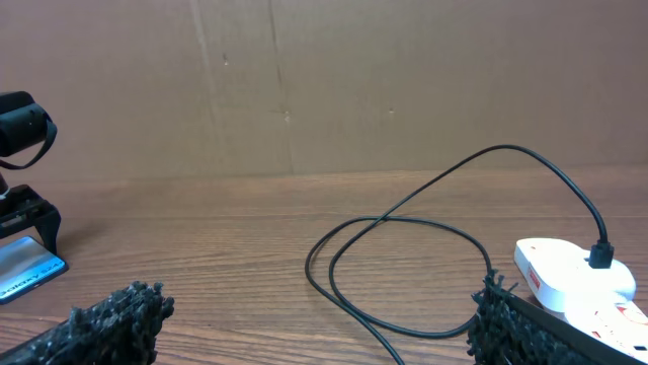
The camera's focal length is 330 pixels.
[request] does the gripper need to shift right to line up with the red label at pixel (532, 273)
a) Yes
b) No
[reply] a
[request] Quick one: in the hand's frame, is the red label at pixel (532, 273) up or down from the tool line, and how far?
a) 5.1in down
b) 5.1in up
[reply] a
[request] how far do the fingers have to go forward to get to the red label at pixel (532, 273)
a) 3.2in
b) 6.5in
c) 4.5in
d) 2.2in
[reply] b
